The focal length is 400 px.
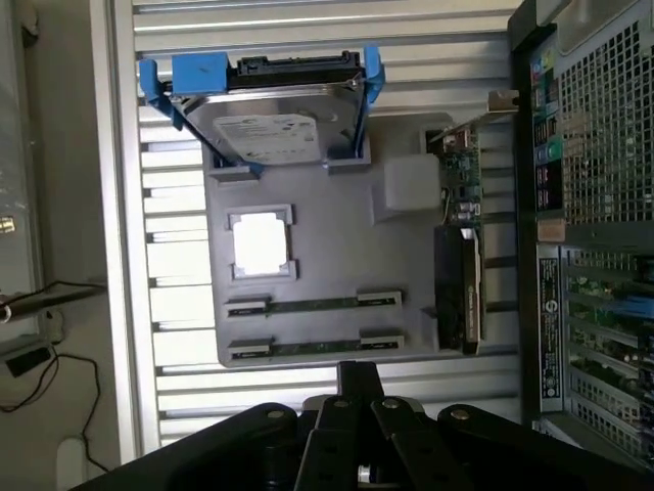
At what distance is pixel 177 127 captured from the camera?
0.225m

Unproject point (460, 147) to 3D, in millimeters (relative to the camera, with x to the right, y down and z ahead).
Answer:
(94, -72, 281)

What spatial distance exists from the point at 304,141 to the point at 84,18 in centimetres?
131.7

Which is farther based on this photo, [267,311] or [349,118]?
[267,311]

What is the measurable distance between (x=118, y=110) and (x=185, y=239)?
133mm

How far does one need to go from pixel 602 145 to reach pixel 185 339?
348 mm

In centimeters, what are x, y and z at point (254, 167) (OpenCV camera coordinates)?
(-5.9, -6.8, 33.1)

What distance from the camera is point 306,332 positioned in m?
0.348

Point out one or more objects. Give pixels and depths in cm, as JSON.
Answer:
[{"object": "grey holder tray", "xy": [327, 230], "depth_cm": 34.6}, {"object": "CPU", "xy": [260, 246], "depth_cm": 33.5}, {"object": "bracket", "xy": [502, 101], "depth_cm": 22.8}]

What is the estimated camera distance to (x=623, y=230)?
23.7 centimetres

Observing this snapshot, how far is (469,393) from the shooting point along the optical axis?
0.353 meters

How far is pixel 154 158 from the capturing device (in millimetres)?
355

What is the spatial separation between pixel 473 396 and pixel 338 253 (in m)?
0.174

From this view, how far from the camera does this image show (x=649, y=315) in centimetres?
23.7

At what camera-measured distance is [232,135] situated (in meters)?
0.253

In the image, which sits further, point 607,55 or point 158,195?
point 158,195

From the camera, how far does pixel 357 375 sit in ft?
0.440

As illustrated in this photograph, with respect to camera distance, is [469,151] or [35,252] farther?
[35,252]
